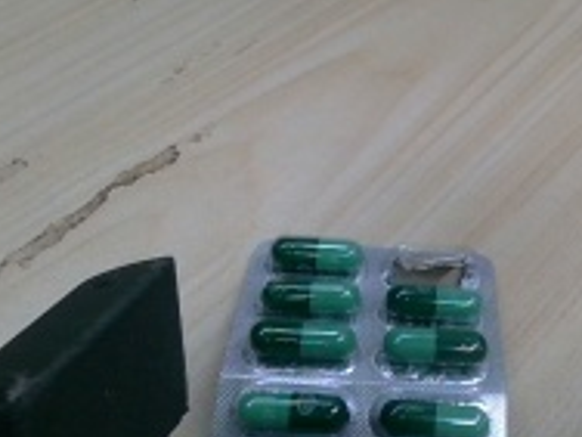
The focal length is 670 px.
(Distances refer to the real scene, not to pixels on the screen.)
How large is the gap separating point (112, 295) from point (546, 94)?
0.144m

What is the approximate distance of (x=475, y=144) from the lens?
0.176 m

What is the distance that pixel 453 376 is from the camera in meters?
0.130

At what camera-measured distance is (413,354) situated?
131 mm

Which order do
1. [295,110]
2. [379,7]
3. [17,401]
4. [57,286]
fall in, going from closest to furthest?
1. [17,401]
2. [57,286]
3. [295,110]
4. [379,7]

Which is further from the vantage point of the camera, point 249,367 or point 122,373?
point 249,367

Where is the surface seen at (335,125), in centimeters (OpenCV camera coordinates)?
(1.3, -2.5, 18.2)

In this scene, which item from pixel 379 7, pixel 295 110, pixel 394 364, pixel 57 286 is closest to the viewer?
pixel 394 364

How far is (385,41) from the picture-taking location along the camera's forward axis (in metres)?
0.199

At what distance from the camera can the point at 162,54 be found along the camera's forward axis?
0.656ft

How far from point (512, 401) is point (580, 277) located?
0.120 ft

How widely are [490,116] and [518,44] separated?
3.1cm

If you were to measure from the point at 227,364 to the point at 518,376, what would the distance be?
63 mm

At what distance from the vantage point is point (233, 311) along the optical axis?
0.155m

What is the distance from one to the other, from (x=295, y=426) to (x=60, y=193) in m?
0.088

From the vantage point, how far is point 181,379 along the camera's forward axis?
0.100m

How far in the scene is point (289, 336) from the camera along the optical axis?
13.5 cm

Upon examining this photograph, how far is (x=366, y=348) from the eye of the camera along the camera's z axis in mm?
138

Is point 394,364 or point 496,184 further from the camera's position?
point 496,184

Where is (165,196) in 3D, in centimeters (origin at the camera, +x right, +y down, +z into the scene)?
(-3.0, -0.5, 17.3)

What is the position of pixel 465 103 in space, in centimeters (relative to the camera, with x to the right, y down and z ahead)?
(4.9, -3.2, 18.4)

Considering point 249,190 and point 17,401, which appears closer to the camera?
point 17,401

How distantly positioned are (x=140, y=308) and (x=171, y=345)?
1.1 centimetres
